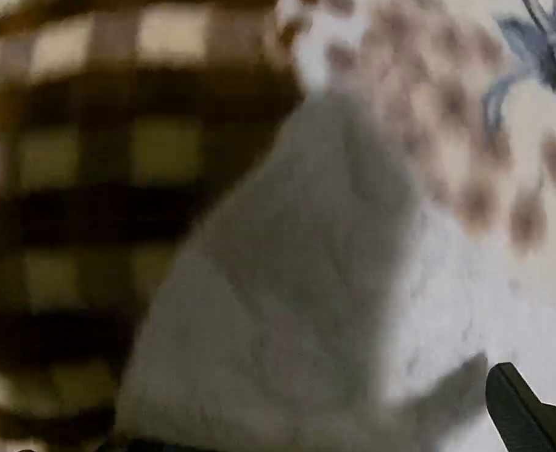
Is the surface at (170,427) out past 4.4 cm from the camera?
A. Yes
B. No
A.
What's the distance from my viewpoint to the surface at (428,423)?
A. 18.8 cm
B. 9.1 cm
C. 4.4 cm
B.
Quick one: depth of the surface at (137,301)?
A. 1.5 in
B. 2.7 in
B.
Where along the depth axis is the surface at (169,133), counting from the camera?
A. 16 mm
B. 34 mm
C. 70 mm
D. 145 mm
C.
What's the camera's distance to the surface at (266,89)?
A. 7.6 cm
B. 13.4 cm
A.
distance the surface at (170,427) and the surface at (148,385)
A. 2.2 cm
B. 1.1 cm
B.
